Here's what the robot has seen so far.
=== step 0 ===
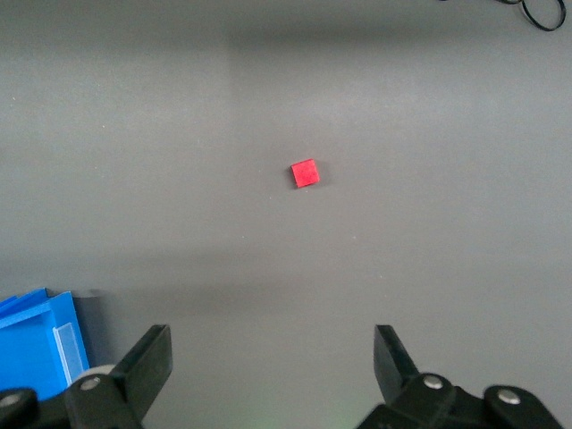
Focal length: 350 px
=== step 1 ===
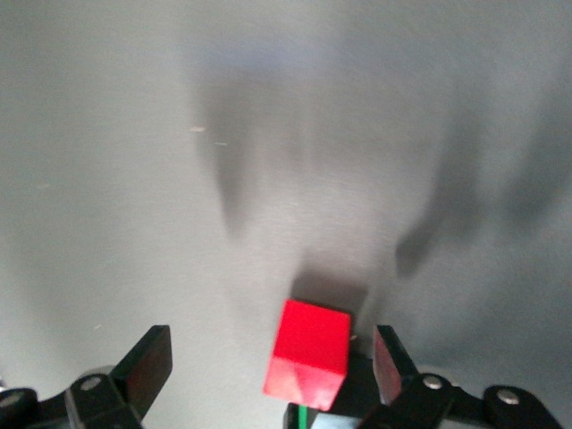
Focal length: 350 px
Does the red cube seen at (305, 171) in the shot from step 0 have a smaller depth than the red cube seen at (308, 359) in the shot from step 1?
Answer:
no
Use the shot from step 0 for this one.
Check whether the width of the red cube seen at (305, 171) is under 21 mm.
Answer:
no
